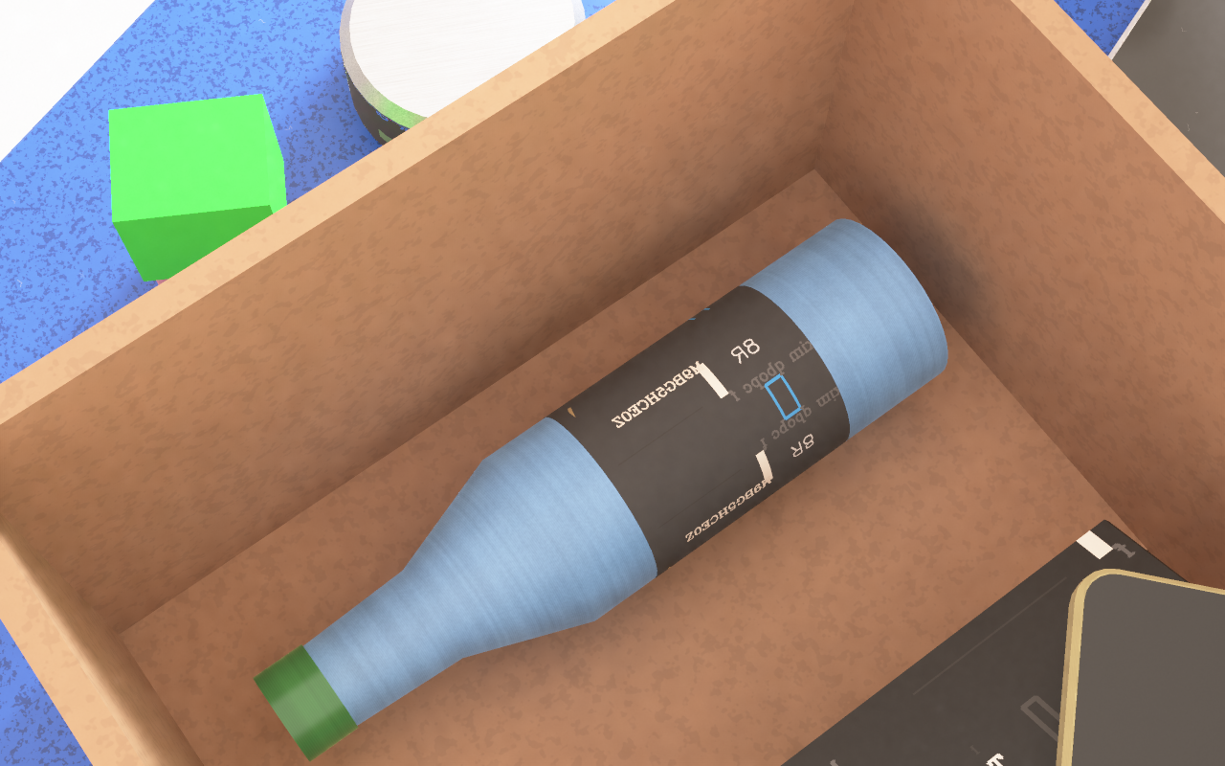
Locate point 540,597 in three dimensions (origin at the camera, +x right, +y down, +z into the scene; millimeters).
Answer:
(-21, 63, 539)

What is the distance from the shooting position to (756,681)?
57.8cm

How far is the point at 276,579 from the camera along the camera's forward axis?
589 millimetres

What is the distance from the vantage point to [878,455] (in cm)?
60.7

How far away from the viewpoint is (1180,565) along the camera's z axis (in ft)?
1.91

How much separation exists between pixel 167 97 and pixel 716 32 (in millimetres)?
242

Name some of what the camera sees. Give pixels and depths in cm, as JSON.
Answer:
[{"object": "block", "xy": [191, 178], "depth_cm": 55.5}]

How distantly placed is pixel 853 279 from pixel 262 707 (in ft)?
0.74

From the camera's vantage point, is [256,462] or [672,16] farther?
[256,462]

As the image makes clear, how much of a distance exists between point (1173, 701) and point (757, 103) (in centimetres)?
22.0

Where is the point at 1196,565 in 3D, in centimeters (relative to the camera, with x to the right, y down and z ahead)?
(18.2, 5.7, 57.2)

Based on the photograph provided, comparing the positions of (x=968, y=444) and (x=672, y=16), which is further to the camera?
(x=968, y=444)

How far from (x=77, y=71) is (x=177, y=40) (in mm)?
1050

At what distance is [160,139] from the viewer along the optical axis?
560mm

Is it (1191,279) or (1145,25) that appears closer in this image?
(1191,279)

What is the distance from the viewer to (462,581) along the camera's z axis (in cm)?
53.8

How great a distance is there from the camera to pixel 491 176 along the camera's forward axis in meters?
0.49

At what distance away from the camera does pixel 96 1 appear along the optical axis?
1681 millimetres
